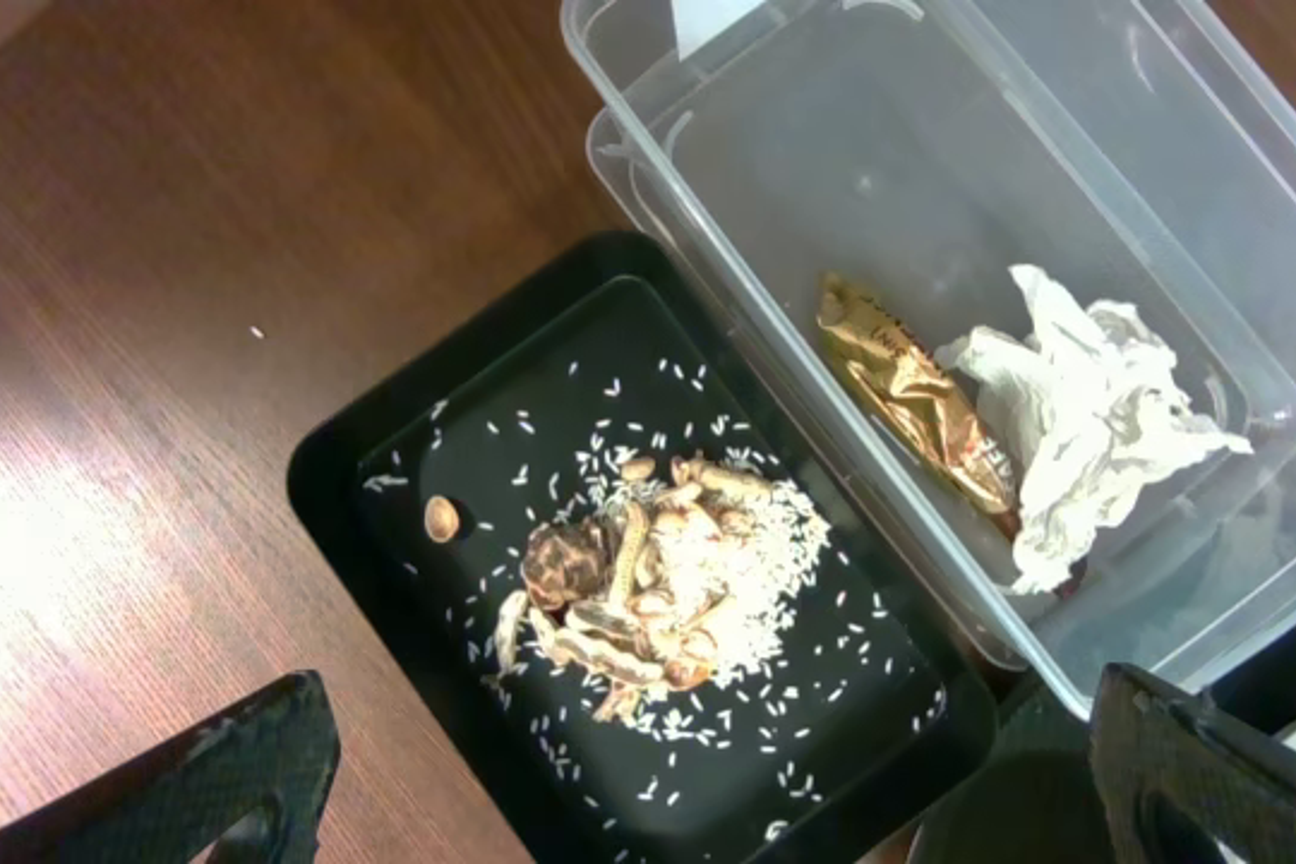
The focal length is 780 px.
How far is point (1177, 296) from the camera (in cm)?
36.0
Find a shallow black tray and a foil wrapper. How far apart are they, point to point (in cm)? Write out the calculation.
Shallow black tray: at (603, 315), depth: about 36.3 cm
Foil wrapper: at (886, 368), depth: about 33.5 cm
Gap in the image plane: about 12.8 cm
Depth gap = 36.3 - 33.5 = 2.8 cm
Distance = sqrt(gap in the image plane^2 + depth gap^2) = sqrt(12.8^2 + 2.8^2) = 13.1 cm
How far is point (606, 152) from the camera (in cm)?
36.6
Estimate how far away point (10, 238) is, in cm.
36.9
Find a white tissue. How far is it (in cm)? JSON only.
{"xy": [1093, 421], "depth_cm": 31.2}
